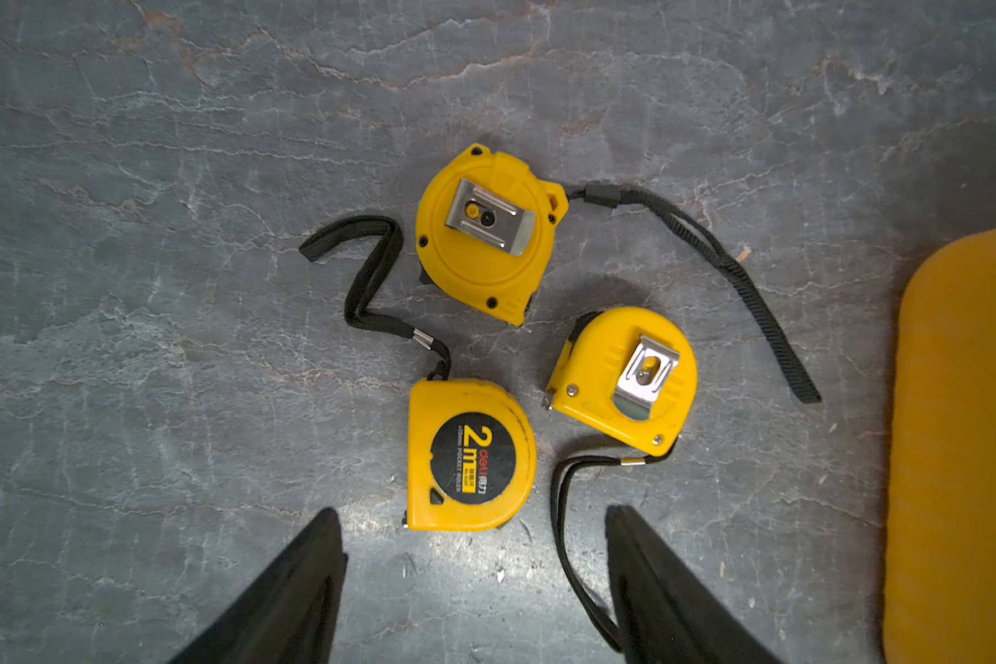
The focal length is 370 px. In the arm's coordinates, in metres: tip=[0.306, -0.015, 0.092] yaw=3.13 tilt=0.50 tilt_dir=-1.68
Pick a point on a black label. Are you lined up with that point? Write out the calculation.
Black label: pixel (473, 452)
Where the gripper would land: (462, 457)
Error right in the picture ≈ 0.004 m
Error up in the picture ≈ 0.001 m
Picture right, in the arm's axes = (cos(yaw), sin(yaw)) = (cos(3.13), sin(3.13)) = (-1.000, 0.012)
Picture up, in the arm's axes = (-sin(yaw), cos(yaw)) = (-0.012, -1.000)
Move = error right * picture right + error up * picture up = 0.004 * (-1.000, 0.012) + 0.001 * (-0.012, -1.000) = (-0.004, -0.001) m
New position = tip + move = (0.306, -0.015) + (-0.004, -0.001) = (0.302, -0.016) m
Distance to move = sqrt((-0.004)^2 + (-0.001)^2) = 0.004 m
Lined up (within 0.02 m)? 0.004 < 0.02, so yes
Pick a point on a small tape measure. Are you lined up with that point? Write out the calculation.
Small tape measure: pixel (492, 213)
Where the gripper would land: (462, 457)
Error right in the picture ≈ 0.012 m
Error up in the picture ≈ 0.093 m
Picture right, in the arm's axes = (cos(yaw), sin(yaw)) = (cos(3.13), sin(3.13)) = (-1.000, 0.012)
Picture up, in the arm's axes = (-sin(yaw), cos(yaw)) = (-0.012, -1.000)
Move = error right * picture right + error up * picture up = 0.012 * (-1.000, 0.012) + 0.093 * (-0.012, -1.000) = (-0.013, -0.093) m
New position = tip + move = (0.306, -0.015) + (-0.013, -0.093) = (0.293, -0.108) m
Distance to move = sqrt((-0.013)^2 + (-0.093)^2) = 0.094 m
Lined up (within 0.02 m)? 0.094 >= 0.02, so no
